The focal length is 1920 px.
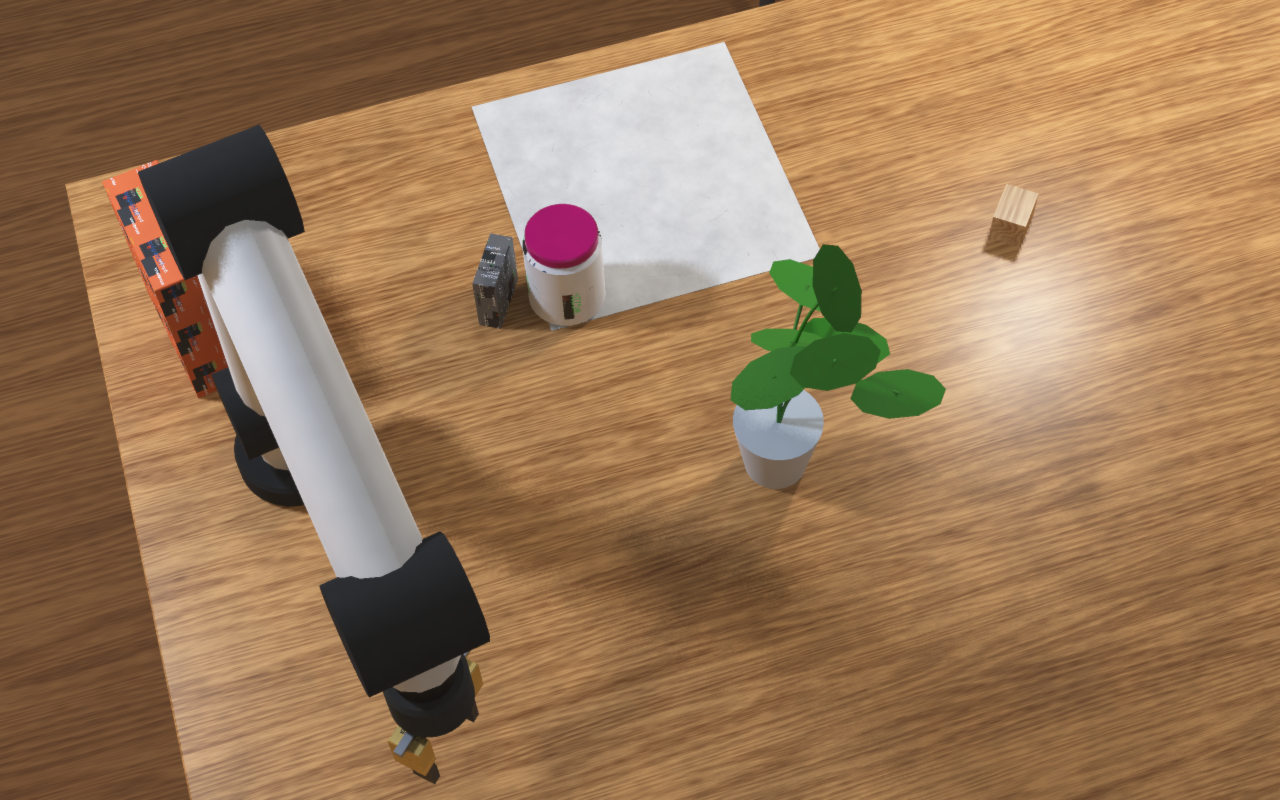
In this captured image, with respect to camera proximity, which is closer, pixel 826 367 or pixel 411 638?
pixel 411 638

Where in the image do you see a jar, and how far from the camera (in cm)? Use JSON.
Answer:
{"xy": [564, 264], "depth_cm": 208.6}

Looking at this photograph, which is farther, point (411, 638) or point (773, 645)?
point (773, 645)

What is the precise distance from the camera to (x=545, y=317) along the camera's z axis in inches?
85.70

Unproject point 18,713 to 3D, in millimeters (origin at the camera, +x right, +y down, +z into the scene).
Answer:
(-918, 463, 2837)

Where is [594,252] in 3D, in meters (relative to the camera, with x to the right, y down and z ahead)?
(-0.050, -0.162, 2.106)

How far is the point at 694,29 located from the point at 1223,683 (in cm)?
103.7

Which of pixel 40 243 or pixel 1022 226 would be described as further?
pixel 40 243

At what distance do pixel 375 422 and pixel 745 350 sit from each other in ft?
1.381

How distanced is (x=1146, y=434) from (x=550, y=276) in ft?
2.205

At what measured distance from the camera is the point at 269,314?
1.547m

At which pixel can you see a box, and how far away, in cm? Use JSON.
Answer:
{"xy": [495, 281], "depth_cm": 212.2}

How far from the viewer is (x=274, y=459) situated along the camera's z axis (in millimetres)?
2039

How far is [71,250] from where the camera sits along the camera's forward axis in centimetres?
329.0

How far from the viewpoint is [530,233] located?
210.2 centimetres

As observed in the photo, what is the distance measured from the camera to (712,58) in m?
2.396

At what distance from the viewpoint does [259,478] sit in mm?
2049

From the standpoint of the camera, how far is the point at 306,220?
227.7 centimetres

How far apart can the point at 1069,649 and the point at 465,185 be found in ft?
2.925
